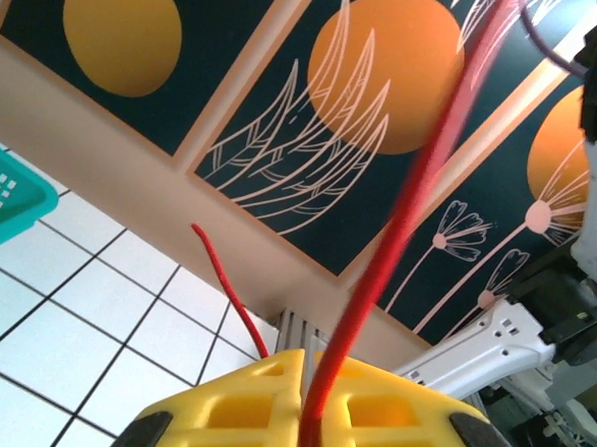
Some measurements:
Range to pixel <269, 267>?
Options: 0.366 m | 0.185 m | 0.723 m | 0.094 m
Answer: 0.723 m
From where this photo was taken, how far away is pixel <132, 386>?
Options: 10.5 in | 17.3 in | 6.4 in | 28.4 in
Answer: 17.3 in
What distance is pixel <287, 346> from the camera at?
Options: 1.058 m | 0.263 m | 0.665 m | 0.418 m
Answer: 0.665 m
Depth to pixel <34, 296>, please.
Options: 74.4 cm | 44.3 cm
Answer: 44.3 cm
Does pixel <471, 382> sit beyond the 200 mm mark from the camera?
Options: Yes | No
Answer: Yes
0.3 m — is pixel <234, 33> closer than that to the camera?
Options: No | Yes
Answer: No
